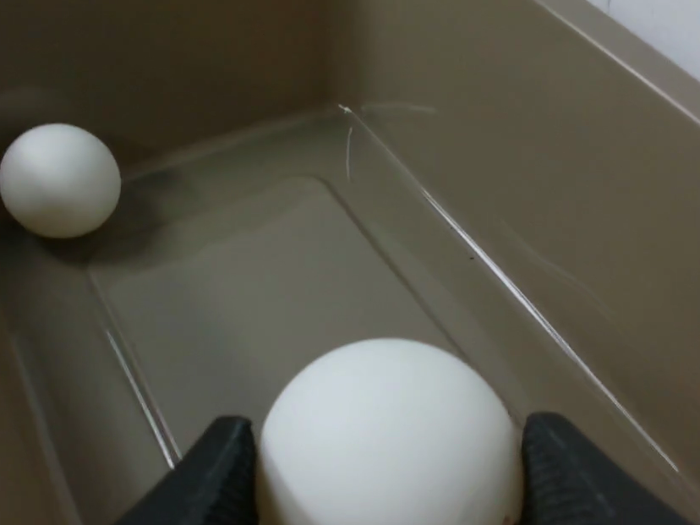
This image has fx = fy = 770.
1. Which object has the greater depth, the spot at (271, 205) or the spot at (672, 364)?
The spot at (271, 205)
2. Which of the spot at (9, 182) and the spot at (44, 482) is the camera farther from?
The spot at (9, 182)
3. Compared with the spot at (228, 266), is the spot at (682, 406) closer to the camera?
Yes
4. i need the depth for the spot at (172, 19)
0.292 m
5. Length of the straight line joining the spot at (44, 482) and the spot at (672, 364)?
0.192 m
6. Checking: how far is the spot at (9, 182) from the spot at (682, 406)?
0.237 m
